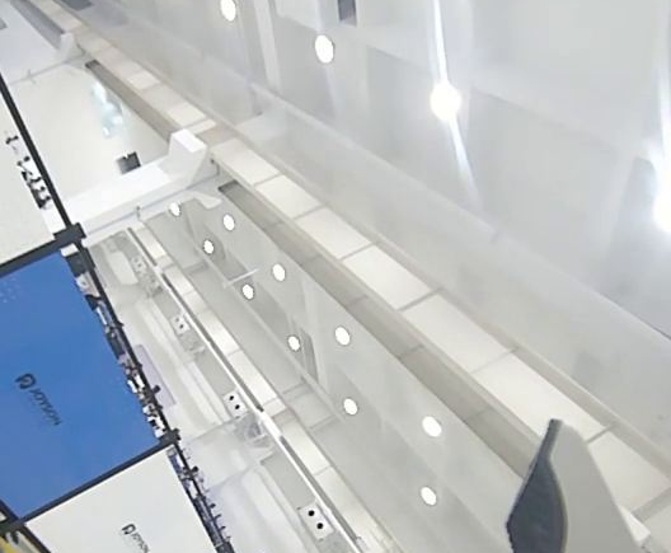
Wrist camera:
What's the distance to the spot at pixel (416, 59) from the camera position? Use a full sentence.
The camera's distance to the spot at pixel (416, 59) comes out to 6.38 metres.

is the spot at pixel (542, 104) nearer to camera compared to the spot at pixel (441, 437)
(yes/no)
Yes.

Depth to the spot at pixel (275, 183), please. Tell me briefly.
The depth of the spot at pixel (275, 183) is 8.67 metres.

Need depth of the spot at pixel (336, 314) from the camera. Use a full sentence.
From where the picture was taken, the spot at pixel (336, 314) is about 7.90 metres away.

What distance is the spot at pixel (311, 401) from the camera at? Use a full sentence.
From the viewpoint of this photo, the spot at pixel (311, 401) is 8.08 metres away.

